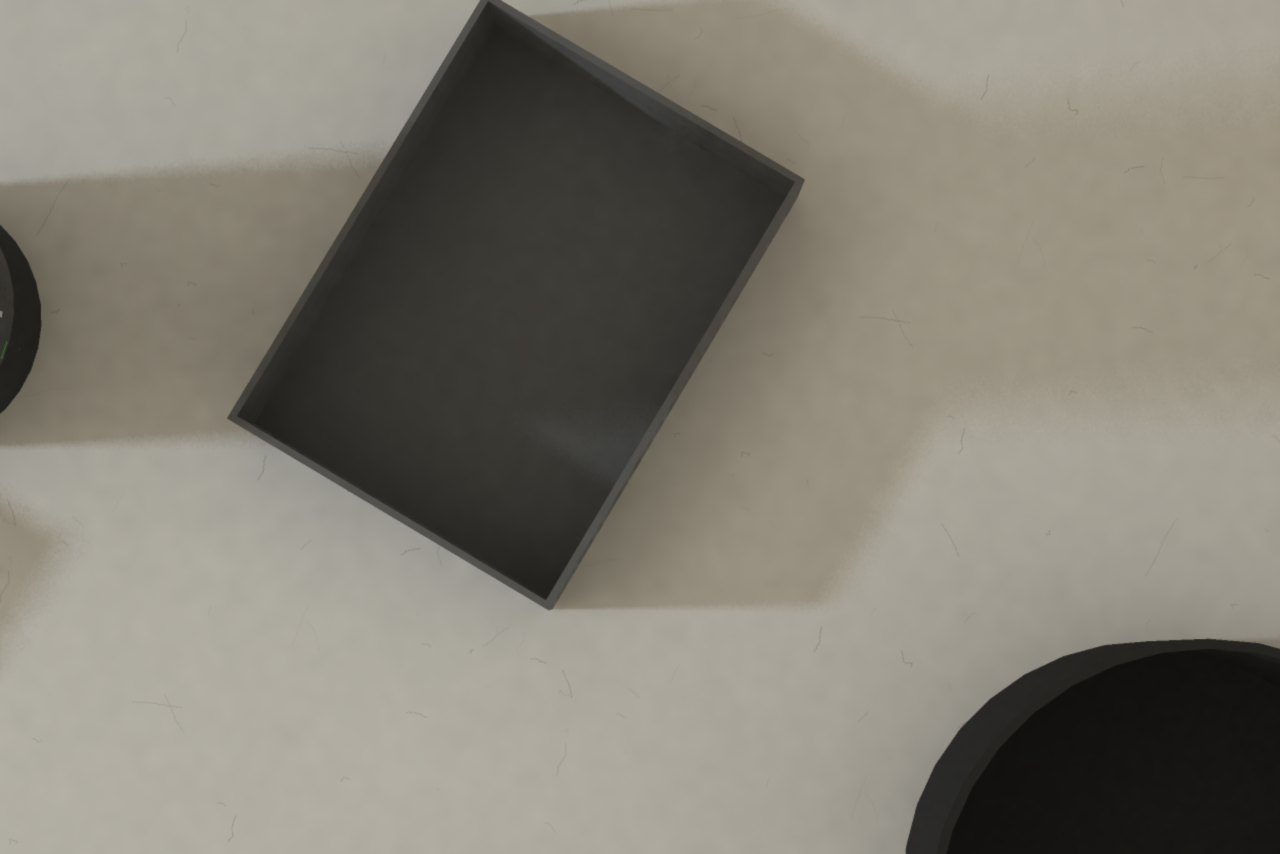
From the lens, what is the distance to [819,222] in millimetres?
892

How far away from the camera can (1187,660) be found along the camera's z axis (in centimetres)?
87.9

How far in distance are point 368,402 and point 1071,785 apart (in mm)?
266

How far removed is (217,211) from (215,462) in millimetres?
85

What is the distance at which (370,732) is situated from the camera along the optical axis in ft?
2.892

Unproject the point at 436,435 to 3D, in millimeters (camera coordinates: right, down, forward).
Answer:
(-68, 3, 885)

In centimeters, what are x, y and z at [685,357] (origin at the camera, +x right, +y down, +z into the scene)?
(1.5, -2.3, 88.6)

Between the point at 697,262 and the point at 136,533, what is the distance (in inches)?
8.22

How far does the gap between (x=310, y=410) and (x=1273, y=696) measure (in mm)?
335

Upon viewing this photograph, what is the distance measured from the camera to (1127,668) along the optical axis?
879 millimetres

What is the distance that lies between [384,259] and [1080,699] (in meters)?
0.275

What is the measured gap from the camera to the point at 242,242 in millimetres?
891

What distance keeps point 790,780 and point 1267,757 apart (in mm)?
158

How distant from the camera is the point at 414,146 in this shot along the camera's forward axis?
2.877 ft

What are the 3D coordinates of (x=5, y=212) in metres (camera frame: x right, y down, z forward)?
(-0.214, -0.072, 0.892)

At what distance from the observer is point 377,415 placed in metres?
0.885

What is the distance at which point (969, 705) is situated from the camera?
88.2cm

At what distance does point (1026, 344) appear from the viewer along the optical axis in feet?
2.920
